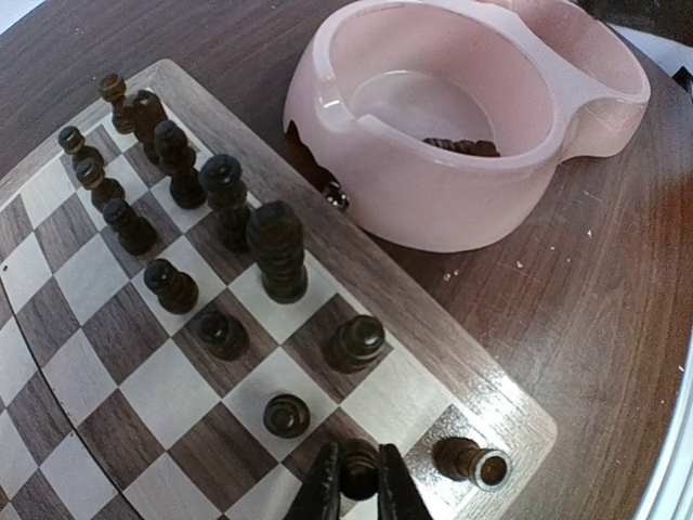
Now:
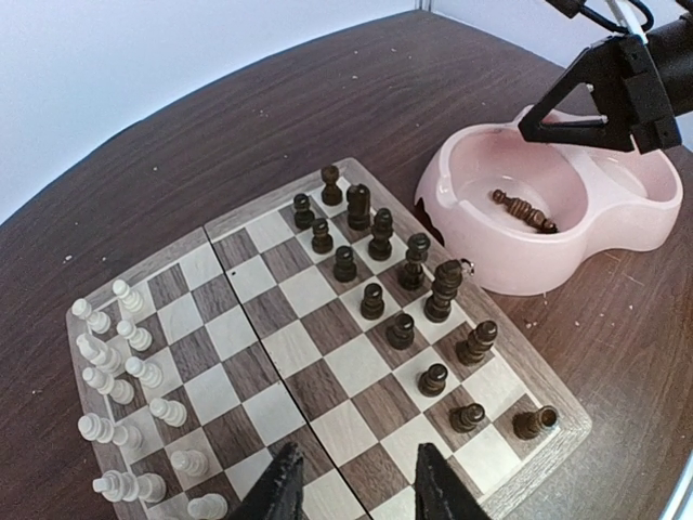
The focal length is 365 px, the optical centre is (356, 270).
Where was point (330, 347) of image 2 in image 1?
[126, 368]
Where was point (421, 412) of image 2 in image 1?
[279, 462]
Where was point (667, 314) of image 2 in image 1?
[634, 240]
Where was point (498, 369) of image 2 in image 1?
[401, 371]
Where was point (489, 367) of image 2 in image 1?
[386, 370]
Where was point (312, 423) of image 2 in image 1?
[125, 492]
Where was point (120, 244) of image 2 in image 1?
out of view
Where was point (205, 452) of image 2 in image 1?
out of view
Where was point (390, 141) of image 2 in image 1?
[232, 31]
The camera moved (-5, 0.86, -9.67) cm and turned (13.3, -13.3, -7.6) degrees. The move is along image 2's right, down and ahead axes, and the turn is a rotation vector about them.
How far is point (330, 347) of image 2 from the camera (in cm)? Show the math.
In image 1: (126, 368)
Lens distortion: too large to triangulate
Estimated depth ≈ 22.1 cm
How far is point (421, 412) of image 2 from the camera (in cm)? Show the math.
In image 1: (279, 462)
Lens distortion: too large to triangulate
Estimated depth ≈ 19.8 cm
